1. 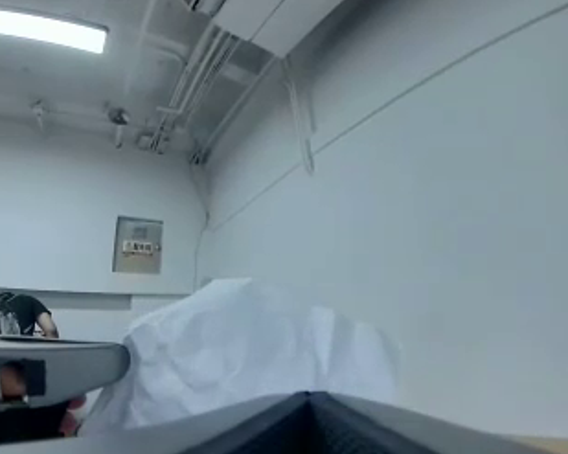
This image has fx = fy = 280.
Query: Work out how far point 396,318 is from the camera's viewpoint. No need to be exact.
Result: 4 ft
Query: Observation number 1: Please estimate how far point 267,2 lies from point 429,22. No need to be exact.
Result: 3 ft
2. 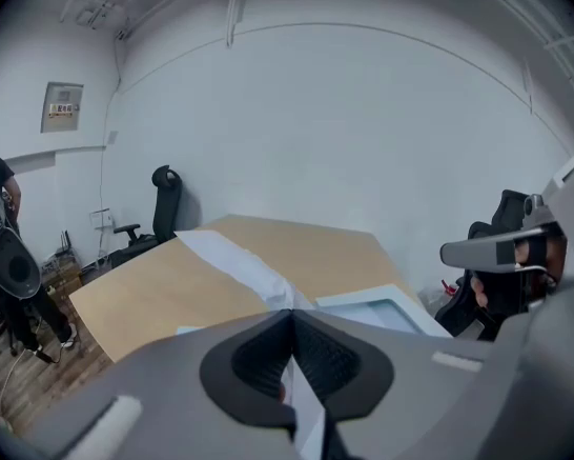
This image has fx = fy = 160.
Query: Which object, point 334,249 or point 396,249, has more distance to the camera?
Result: Point 396,249
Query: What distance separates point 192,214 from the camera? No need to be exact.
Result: 4 ft
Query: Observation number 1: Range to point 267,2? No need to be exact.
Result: 5 ft
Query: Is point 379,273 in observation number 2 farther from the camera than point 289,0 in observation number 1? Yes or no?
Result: No
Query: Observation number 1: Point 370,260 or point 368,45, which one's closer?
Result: Point 370,260
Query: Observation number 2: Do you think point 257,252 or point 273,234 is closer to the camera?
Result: Point 257,252
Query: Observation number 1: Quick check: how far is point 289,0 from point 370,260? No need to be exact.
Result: 5 ft
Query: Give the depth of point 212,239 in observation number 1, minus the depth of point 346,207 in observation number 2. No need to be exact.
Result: 6 ft
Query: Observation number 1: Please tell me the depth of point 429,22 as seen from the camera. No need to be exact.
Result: 4 ft
